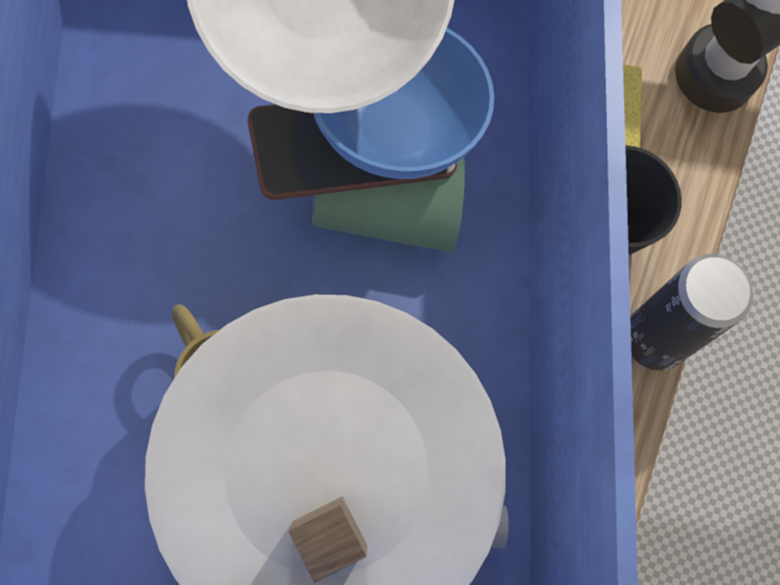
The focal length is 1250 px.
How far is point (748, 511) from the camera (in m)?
1.67
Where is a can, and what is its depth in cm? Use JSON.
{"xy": [690, 311], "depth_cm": 84.6}
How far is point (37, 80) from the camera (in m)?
0.90
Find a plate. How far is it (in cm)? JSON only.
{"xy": [320, 439], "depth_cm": 82.3}
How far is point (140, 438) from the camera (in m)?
0.90
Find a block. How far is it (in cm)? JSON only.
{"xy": [328, 539], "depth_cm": 78.1}
